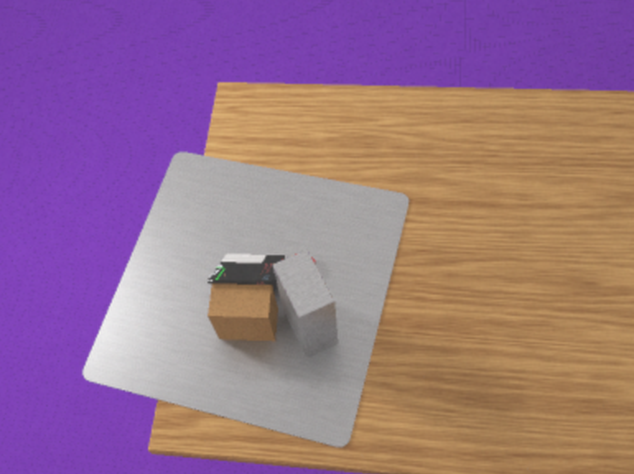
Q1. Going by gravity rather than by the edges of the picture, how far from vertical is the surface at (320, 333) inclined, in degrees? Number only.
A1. 0

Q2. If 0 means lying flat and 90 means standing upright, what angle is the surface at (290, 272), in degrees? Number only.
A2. 0

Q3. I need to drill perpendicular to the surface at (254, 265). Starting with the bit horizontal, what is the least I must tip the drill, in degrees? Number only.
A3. 43

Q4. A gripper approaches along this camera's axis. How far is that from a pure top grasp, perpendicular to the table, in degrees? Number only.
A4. 29

